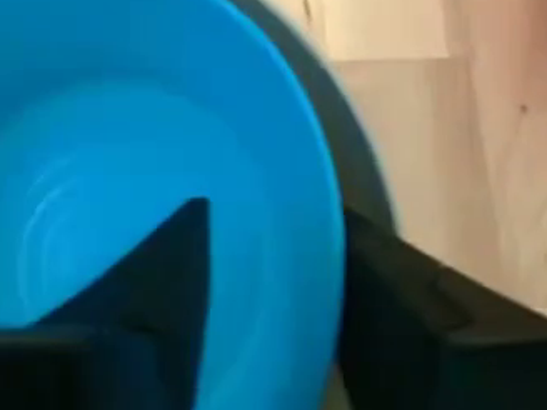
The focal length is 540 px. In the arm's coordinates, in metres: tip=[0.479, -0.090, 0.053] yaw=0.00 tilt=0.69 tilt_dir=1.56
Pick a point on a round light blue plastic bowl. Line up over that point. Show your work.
Round light blue plastic bowl: pixel (10, 162)
Spot straight below the gripper: (263, 230)
Error right in the picture ≈ -0.058 m
Error up in the picture ≈ 0.017 m
Picture right, in the arm's axes = (cos(yaw), sin(yaw)) = (cos(0.00), sin(0.00)) = (1.000, 0.000)
Picture up, in the arm's axes = (-sin(yaw), cos(yaw)) = (0.000, 1.000)
Move = error right * picture right + error up * picture up = -0.058 * (1.000, 0.000) + 0.017 * (0.000, 1.000) = (-0.058, 0.017) m
New position = tip + move = (0.479, -0.090) + (-0.058, 0.017) = (0.421, -0.073) m
Length of the move = sqrt((-0.058)^2 + 0.017^2) = 0.060 m
Already lined up (within 0.02 m)? 0.060 >= 0.02, so no
